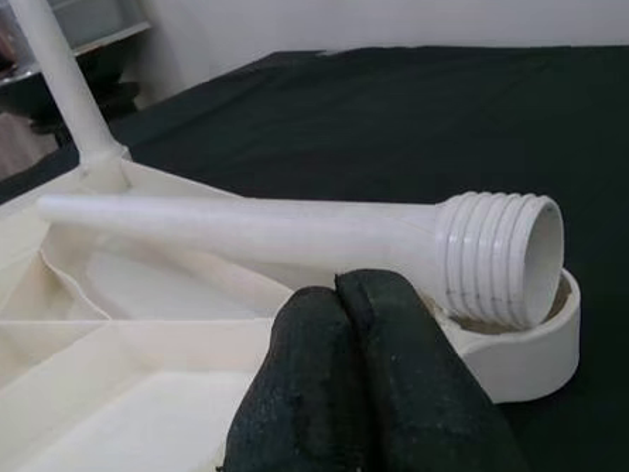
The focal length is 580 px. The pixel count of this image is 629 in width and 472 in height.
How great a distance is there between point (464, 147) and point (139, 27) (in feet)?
3.039

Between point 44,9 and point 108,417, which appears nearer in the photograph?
point 108,417

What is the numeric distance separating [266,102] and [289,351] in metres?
0.701

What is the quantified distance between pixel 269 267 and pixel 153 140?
1.716ft

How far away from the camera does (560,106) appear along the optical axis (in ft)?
1.527

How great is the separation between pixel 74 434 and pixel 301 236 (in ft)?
0.456

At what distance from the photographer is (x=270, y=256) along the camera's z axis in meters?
0.265

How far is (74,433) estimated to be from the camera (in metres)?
0.262

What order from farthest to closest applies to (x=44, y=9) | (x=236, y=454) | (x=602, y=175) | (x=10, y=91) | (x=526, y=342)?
(x=10, y=91), (x=44, y=9), (x=602, y=175), (x=526, y=342), (x=236, y=454)

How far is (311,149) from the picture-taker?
547mm

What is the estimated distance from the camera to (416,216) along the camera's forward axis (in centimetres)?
21.6

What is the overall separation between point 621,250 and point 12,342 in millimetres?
324

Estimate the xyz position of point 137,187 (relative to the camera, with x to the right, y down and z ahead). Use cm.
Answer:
(-16.4, -4.5, 52.9)

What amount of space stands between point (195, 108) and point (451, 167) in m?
0.482

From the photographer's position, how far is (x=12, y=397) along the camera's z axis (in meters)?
0.269

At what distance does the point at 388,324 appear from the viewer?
76mm

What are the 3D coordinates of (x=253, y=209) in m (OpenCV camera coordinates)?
(-0.029, -0.012, 0.275)

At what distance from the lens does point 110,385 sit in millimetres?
276

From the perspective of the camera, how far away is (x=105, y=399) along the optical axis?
10.73 inches

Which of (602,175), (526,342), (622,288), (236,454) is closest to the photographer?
(236,454)

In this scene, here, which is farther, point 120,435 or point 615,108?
point 615,108

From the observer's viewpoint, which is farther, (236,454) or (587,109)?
(587,109)

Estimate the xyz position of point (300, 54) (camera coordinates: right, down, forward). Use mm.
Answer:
(-23, -282, 894)
